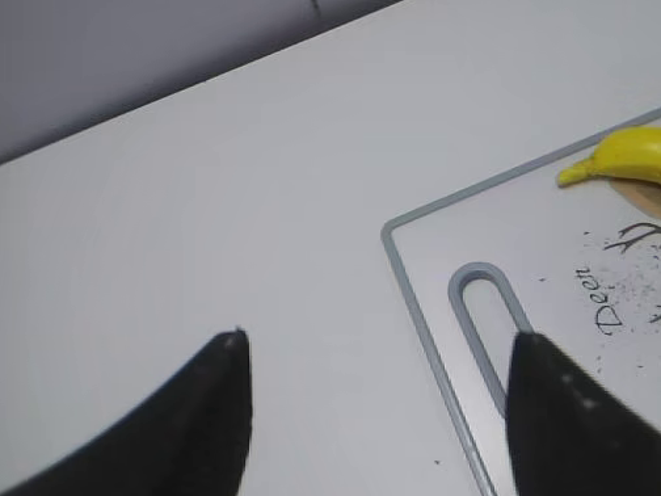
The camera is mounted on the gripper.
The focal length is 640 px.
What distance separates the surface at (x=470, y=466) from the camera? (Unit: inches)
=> Roughly 14.9 in.
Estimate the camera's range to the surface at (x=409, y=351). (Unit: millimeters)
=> Close to 420 mm.
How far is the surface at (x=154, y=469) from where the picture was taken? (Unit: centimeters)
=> Looks like 9.2 cm.
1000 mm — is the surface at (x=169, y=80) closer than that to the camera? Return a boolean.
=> true
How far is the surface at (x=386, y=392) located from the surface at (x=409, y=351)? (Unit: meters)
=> Approximately 0.030 m.
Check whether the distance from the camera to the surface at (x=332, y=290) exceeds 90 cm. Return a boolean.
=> false
